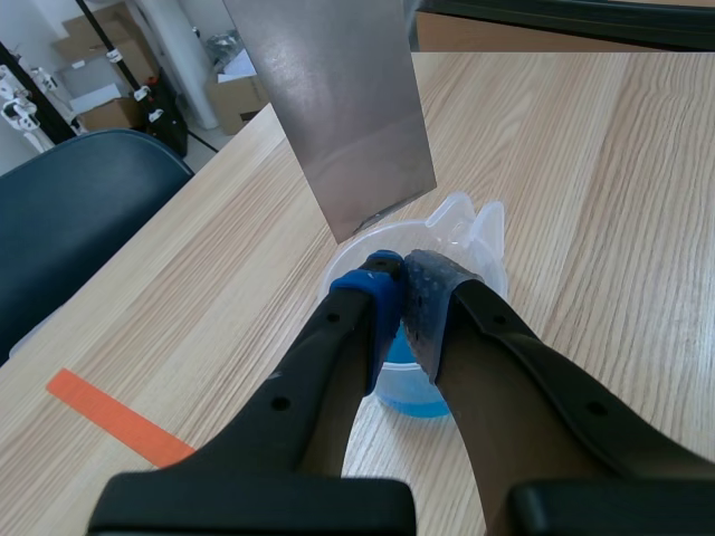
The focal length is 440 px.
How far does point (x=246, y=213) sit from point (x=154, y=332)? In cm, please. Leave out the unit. 14.3
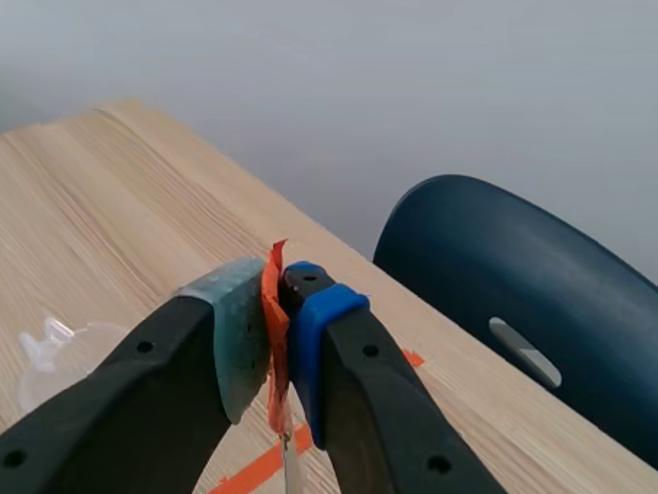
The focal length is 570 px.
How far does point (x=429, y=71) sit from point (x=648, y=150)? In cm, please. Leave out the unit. 46.6
